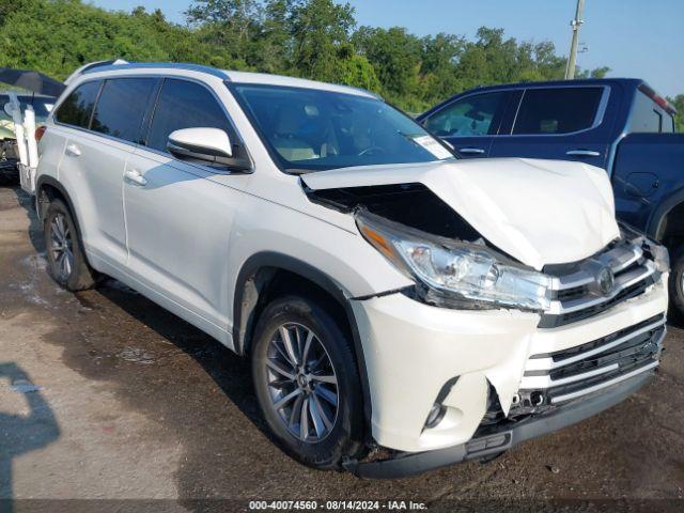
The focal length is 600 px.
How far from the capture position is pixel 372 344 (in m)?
2.33

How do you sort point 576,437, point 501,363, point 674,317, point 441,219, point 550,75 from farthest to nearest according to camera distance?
1. point 550,75
2. point 674,317
3. point 576,437
4. point 441,219
5. point 501,363

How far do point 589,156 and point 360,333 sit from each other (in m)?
3.55

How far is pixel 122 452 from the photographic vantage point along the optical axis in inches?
116

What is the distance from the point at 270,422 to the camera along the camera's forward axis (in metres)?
3.00

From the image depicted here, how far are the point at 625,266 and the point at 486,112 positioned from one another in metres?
3.66

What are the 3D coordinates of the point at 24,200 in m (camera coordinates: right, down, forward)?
(-5.09, -0.90, 9.67)

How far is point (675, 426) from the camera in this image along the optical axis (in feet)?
11.1

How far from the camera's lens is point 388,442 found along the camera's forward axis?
7.75 ft

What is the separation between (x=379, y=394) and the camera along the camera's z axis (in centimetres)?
234

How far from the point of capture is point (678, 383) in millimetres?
3953

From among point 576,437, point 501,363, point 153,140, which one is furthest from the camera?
point 153,140

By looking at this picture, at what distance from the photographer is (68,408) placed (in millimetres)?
3338

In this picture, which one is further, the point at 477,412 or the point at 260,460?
the point at 260,460

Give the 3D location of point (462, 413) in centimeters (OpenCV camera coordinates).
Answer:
(46, 60, 231)

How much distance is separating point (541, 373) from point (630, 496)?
0.92 meters

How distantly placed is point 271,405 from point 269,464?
276 millimetres

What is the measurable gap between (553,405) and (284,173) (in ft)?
5.25

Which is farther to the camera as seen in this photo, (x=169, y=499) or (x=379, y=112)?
(x=379, y=112)

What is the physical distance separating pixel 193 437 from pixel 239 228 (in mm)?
1111

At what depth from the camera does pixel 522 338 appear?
90.0 inches

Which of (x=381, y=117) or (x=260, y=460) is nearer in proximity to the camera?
(x=260, y=460)

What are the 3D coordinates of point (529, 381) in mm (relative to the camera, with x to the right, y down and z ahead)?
(724, 481, 2332)
